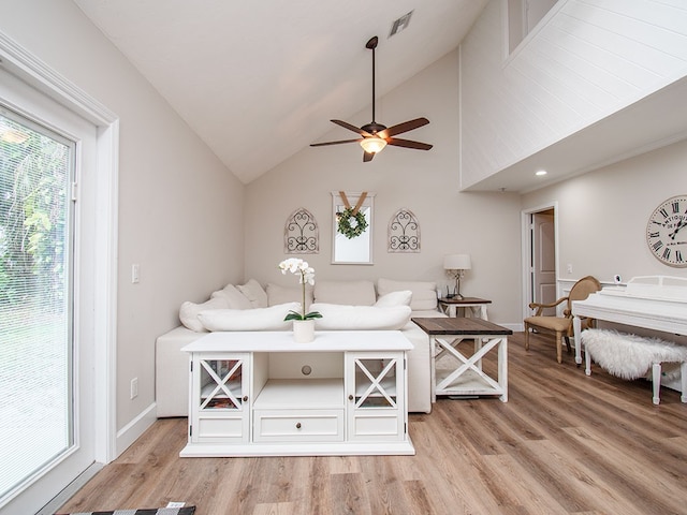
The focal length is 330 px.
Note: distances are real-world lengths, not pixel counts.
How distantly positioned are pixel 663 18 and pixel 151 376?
4.13 m

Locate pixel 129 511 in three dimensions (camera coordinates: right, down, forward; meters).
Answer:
(-0.96, 1.14, 1.47)

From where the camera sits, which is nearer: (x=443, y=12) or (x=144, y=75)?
(x=144, y=75)

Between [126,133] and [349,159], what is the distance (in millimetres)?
3673

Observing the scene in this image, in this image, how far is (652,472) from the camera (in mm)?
1766

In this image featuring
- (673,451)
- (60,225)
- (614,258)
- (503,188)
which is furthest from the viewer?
(503,188)

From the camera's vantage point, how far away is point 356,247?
5270mm

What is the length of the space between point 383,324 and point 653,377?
90.7 inches

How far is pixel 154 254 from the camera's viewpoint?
2.31 metres

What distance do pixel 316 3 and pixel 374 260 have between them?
3.48 metres

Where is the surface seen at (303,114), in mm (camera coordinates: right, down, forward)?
(-498, -1774, 4070)

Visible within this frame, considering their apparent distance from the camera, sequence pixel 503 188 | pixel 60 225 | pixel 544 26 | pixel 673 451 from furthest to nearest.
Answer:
pixel 503 188
pixel 544 26
pixel 673 451
pixel 60 225

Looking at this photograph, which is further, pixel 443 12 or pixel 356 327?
pixel 443 12

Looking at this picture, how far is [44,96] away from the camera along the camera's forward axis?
59.2 inches

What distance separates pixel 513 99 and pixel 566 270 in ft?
7.82

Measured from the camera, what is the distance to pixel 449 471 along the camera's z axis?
5.82ft

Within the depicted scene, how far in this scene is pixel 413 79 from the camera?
5352 millimetres

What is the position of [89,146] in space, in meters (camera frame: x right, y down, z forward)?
(-1.39, -0.61, 1.80)

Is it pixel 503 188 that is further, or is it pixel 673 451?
pixel 503 188

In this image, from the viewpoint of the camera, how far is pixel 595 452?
196cm

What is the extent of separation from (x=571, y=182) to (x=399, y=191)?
7.61ft

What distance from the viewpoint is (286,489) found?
1.63 m

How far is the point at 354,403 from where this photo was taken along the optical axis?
1982 mm
